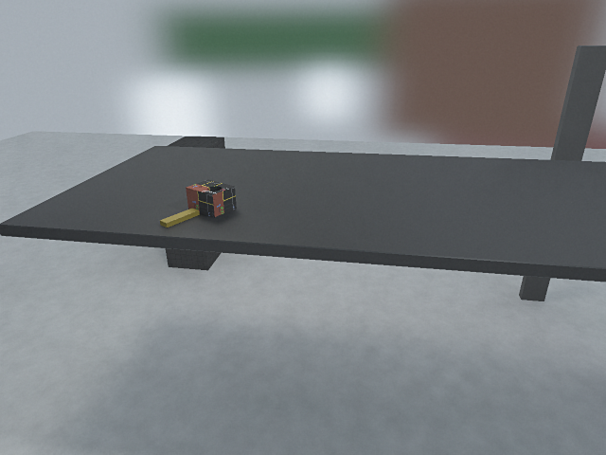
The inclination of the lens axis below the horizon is 24 deg.
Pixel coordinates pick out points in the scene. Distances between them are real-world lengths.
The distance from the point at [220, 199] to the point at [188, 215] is 0.081 meters.
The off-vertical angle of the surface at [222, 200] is 0 deg.
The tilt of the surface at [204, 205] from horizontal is 90 deg.
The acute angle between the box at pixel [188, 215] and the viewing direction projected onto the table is 38 deg.
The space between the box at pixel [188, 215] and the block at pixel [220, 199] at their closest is 0.007 meters.
